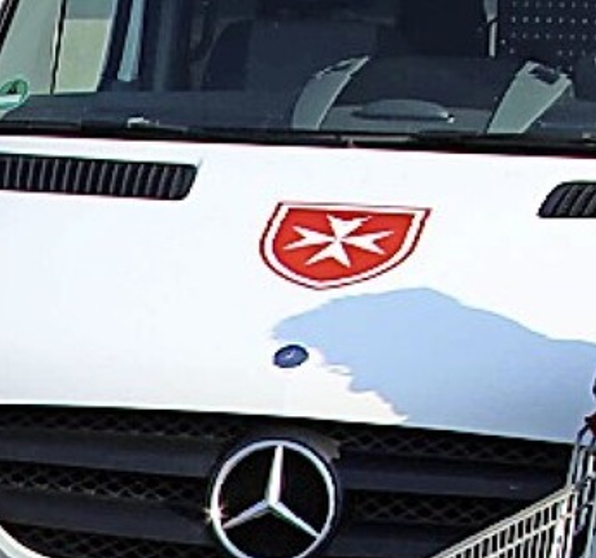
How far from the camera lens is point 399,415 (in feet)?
23.5

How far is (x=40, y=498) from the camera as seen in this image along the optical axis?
7517mm

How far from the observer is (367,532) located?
7200mm

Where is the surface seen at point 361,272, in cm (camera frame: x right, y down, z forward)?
(13, -1, 753)

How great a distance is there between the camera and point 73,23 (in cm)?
948

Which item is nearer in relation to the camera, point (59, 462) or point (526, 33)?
point (59, 462)

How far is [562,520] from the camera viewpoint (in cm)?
656

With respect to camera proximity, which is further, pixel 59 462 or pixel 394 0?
pixel 394 0

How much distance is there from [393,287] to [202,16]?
2298 millimetres

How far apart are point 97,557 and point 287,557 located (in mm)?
472

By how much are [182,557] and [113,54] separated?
97.3 inches

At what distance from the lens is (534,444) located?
7127 mm

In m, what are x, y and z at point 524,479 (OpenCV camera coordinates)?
(0.43, 0.38, 7.13)

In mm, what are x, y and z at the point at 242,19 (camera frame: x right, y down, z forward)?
(-138, -646, 9422)

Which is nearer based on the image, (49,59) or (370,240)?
(370,240)

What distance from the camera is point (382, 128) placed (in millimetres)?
8459

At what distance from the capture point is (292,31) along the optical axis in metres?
9.19

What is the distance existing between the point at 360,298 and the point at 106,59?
221 cm

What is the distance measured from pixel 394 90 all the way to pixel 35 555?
1.74 metres

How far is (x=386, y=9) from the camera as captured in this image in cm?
914

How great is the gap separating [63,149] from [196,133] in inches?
12.0
